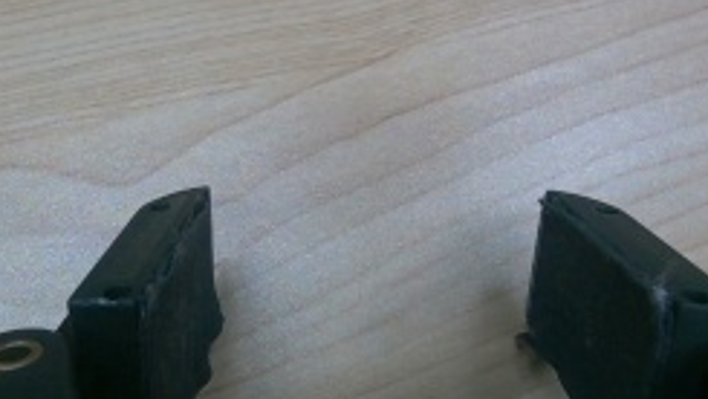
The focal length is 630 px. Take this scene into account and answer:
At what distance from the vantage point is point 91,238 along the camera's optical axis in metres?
0.111

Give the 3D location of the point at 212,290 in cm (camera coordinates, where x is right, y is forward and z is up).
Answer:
(-2.1, 9.1, -1.3)

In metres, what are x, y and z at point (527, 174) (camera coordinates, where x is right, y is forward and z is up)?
(0.033, 0.121, 0.005)

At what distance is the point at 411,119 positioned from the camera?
125 mm

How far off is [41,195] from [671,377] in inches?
4.13

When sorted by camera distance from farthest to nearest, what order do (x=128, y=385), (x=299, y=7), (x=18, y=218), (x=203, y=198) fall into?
1. (x=299, y=7)
2. (x=18, y=218)
3. (x=203, y=198)
4. (x=128, y=385)

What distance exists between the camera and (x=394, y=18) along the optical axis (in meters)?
0.136

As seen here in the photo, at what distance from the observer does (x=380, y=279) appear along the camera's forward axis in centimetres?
11.1

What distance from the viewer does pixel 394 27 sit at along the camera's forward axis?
0.442ft

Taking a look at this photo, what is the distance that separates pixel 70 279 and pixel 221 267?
0.027 meters

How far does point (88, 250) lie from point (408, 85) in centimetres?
7.0

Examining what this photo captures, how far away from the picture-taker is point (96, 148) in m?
0.119

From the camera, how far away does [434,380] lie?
0.341 feet

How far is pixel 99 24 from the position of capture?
0.131 metres

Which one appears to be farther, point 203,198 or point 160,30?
point 160,30

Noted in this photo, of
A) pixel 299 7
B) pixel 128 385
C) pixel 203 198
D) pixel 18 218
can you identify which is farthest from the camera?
pixel 299 7

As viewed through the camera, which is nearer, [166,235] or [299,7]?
[166,235]

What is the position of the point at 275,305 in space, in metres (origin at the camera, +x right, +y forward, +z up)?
(-0.014, 0.108, -0.018)

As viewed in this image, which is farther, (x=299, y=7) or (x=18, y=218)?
(x=299, y=7)

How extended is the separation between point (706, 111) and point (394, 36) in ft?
0.211

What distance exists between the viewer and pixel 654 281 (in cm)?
6.9

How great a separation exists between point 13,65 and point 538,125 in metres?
0.107

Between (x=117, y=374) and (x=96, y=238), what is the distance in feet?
0.167
